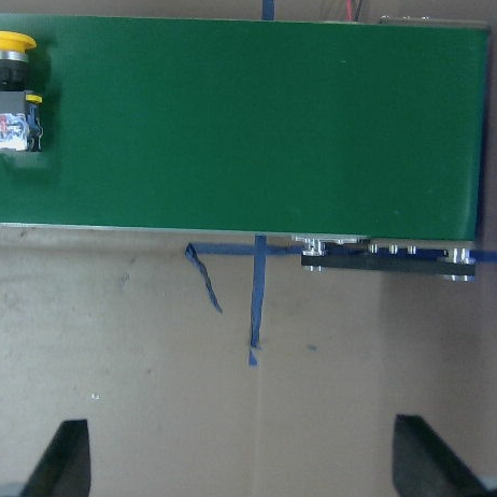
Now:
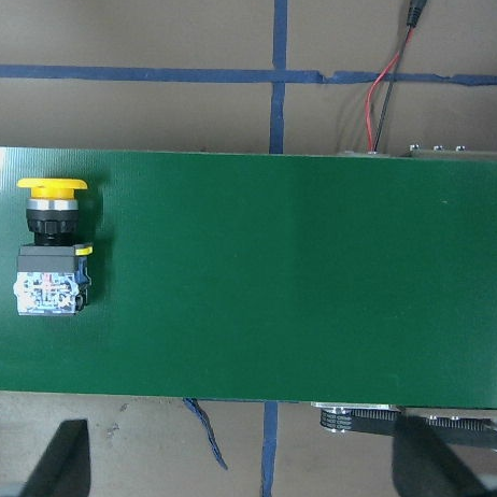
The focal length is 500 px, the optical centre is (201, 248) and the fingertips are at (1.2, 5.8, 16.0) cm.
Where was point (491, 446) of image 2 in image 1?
[441, 273]
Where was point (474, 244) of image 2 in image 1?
[431, 99]
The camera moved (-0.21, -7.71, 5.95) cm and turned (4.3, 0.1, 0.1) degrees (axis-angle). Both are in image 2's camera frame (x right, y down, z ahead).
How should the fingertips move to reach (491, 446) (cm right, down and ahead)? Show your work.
In image 1: (441, 273)
Lens distortion: small
Without the rotation = (441, 273) rotated by (-4.3, -0.1, -0.1) degrees = (442, 310)
Parallax in y = 310 − 446 = -136 px
Pixels from centre = 310 − 248 = 62 px
Depth = (focal length × move down − pixels from centre × move ahead) ÷ parallax = (500 × (-7.71) − 62 × 5.95) ÷ (-136) = (-3855 − 368.9) ÷ (-136) = -4223.9 ÷ (-136) = 31.1 cm
Right of the camera = (x − centre x) × depth ÷ focal length = (491 − 201) × 31.1 ÷ 500 = 18.0 cm
Down from the camera = (y − centre y) × depth ÷ focal length = (446 − 248) × 31.1 ÷ 500 = 12.3 cm
Offset = (right, down, depth) − fingertips = (18.0, 12.3, 31.1) − (1.2, 5.8, 16.0) = (16.8, 6.5, 15.1) cm
Would closing now pinch that exact spot? no
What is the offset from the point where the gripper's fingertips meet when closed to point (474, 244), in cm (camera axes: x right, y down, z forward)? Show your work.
In image 1: (431, 99)
Lens distortion: small
Without the rotation = (431, 99) rotated by (-4.3, -0.1, -0.1) degrees = (425, 139)
Parallax in y = 139 − 244 = -105 px
Pixels from centre = 139 − 248 = -109 px
Depth = (focal length × move down − pixels from centre × move ahead) ÷ parallax = (500 × (-7.71) − (-109) × 5.95) ÷ (-105) = (-3855 − (-648.55)) ÷ (-105) = -3206.45 ÷ (-105) = 30.5 cm
Right of the camera = (x − centre x) × depth ÷ focal length = (474 − 201) × 30.5 ÷ 500 = 16.7 cm
Down from the camera = (y − centre y) × depth ÷ focal length = (244 − 248) × 30.5 ÷ 500 = -0.2 cm
Offset = (right, down, depth) − fingertips = (16.7, -0.2, 30.5) − (1.2, 5.8, 16.0) = (15.5, -6.0, 14.5) cm
Would closing now pinch that exact spot? no
